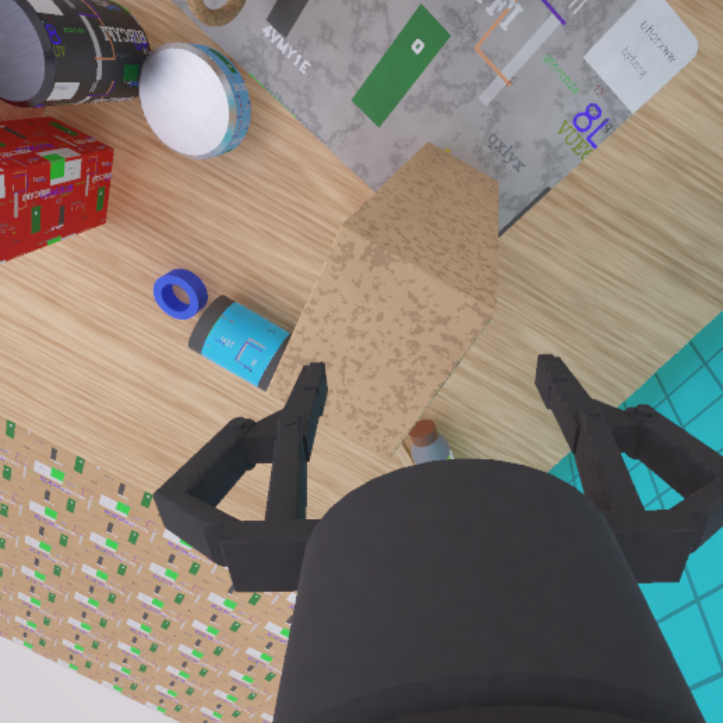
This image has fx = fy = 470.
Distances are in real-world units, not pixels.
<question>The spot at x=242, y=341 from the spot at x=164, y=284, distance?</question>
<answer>0.112 m</answer>
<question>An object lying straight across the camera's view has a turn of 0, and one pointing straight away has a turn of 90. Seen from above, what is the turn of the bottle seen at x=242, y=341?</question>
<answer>27°</answer>
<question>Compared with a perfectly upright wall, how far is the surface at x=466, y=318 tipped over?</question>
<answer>90°</answer>
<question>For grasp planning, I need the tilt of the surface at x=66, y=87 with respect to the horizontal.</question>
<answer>90°</answer>
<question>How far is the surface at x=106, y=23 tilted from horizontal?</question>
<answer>90°</answer>
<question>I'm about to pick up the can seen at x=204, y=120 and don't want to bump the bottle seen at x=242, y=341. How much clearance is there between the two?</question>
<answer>0.129 m</answer>
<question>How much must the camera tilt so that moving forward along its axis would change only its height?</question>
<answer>35°</answer>
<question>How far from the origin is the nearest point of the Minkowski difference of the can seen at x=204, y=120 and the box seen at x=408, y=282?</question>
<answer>0.142 m</answer>
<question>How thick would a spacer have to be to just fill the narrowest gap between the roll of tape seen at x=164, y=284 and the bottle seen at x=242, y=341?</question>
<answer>0.018 m</answer>
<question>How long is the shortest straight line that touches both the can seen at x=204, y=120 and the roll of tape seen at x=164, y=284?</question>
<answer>0.125 m</answer>
